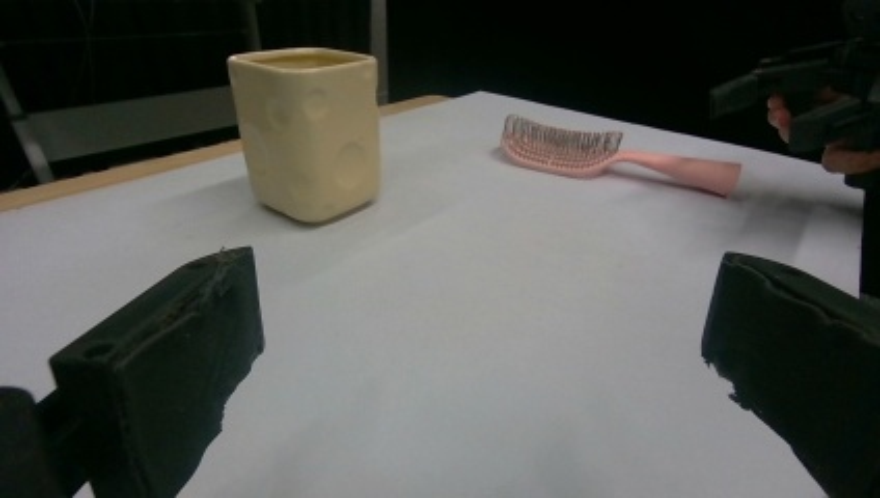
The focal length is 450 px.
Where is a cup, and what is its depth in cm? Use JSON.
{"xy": [304, 88], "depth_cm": 27.6}
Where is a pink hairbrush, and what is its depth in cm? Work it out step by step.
Position in the image: (557, 150)
Opposite edges: (501, 139), (737, 176)
Apparent span = sqrt((737 - 501)^2 + (176 - 139)^2) = 239 px
True span: about 22.0 cm
Distance = focal length * true span / apparent span = 450 * 22.0 / 239 = 41.4 cm
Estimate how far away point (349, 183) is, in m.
0.332
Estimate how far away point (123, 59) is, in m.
1.443
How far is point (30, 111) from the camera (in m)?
1.335
